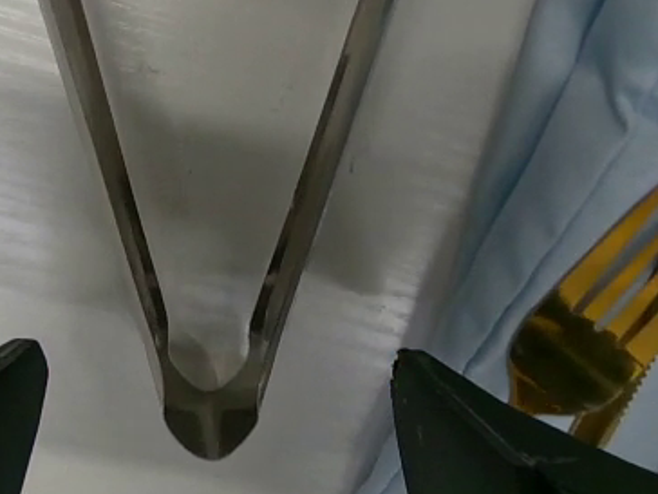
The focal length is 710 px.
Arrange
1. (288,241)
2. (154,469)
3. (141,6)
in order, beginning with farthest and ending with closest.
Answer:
(154,469) → (288,241) → (141,6)

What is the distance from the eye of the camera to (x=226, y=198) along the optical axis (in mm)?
152

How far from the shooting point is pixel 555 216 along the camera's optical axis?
152 mm

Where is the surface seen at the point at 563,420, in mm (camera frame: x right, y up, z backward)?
(55, -41, -174)

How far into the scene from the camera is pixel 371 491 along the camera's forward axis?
0.184m

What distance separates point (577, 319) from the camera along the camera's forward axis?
0.161 m

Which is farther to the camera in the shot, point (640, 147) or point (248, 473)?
point (248, 473)

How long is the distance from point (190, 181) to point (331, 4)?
45mm

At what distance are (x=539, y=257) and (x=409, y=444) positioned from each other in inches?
1.95

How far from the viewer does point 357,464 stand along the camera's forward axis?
0.607ft

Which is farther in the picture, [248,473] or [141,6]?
[248,473]

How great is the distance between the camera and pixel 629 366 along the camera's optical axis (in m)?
0.159

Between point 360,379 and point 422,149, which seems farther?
point 360,379

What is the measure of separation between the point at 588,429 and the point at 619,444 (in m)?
0.016

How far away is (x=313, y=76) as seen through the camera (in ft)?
0.470

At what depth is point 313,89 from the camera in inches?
5.69

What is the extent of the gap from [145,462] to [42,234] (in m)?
0.068

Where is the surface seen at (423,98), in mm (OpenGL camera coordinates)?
(19, 30, -148)

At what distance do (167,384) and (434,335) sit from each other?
64mm

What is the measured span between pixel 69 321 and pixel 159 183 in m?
0.041

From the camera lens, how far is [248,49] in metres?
0.140

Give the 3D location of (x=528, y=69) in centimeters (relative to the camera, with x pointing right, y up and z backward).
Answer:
(3.8, 3.4, -14.4)

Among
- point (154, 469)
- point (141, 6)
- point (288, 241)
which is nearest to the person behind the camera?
point (141, 6)
